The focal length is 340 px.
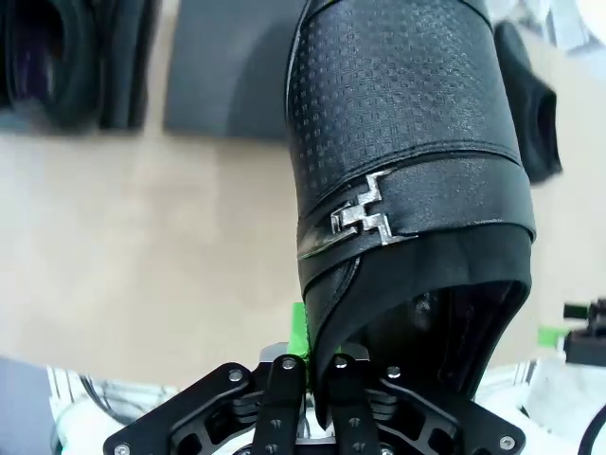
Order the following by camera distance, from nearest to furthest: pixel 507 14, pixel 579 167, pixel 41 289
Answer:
pixel 41 289 → pixel 507 14 → pixel 579 167

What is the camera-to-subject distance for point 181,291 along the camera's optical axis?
36.7 cm

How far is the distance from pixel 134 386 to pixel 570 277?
811mm

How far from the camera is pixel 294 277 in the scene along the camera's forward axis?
1.292ft

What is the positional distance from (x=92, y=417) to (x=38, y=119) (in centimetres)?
49.6

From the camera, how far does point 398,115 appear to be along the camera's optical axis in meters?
0.102

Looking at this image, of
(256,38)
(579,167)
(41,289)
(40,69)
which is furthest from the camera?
(579,167)

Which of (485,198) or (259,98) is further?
(259,98)

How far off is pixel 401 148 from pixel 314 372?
0.256 ft

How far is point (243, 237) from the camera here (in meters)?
0.377

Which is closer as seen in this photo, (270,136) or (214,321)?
(270,136)

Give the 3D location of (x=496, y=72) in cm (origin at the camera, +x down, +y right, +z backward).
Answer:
(-6.8, 7.6, -11.1)

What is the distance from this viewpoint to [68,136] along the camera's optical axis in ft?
1.044

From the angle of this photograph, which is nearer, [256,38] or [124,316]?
[256,38]

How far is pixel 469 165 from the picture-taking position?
0.314ft

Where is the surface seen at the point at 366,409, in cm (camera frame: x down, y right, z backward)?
(4.5, 1.6, -8.4)

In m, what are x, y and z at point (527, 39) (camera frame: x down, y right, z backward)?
(-0.367, 0.397, -0.445)

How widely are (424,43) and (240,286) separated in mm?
326

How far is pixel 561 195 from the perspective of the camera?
0.491 metres

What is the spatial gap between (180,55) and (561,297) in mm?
700

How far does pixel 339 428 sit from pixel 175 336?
341 millimetres

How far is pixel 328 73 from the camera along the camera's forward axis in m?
0.114

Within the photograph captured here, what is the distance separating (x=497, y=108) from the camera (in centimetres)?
10.4
